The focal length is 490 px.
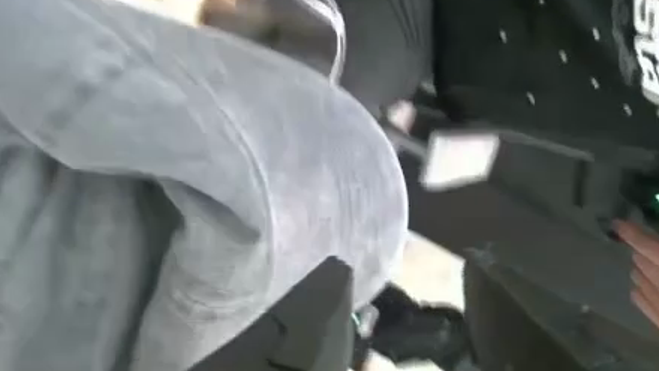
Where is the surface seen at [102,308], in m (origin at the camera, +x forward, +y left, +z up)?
(0.159, 0.072, -0.039)

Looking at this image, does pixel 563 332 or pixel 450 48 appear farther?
pixel 450 48

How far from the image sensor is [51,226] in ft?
0.506

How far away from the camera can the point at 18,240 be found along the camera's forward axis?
0.153 m

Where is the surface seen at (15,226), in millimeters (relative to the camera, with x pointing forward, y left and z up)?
(153, 95, -12)

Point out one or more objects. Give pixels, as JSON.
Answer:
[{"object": "grey hat", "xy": [102, 175]}]

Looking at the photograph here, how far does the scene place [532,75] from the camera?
0.603 metres

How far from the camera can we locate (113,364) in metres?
0.165

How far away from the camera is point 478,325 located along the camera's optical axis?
0.305ft

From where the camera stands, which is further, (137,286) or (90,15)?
(137,286)

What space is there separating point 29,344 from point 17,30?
0.096 m

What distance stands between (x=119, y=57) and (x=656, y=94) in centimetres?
57.3

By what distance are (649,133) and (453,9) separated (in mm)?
289

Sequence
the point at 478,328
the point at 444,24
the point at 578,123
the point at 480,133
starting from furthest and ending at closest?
the point at 480,133 → the point at 444,24 → the point at 578,123 → the point at 478,328

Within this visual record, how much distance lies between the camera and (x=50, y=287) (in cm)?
15.7

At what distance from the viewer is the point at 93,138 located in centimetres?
13.3

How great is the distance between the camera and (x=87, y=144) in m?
0.134

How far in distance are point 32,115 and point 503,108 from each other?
2.013 ft
